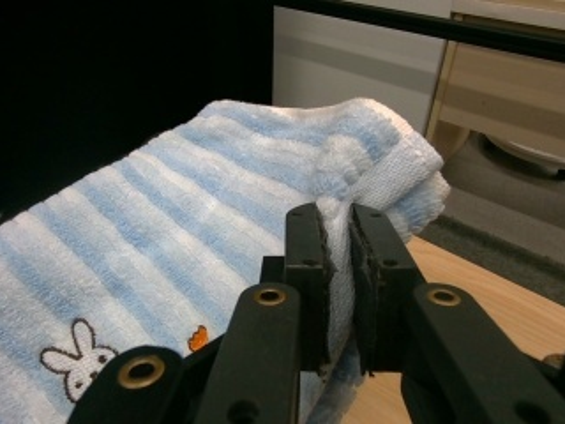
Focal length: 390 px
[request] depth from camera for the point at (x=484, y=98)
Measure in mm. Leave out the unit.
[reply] 1201
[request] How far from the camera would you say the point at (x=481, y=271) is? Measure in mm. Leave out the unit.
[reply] 427
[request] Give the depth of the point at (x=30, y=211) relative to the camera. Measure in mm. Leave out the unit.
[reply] 145
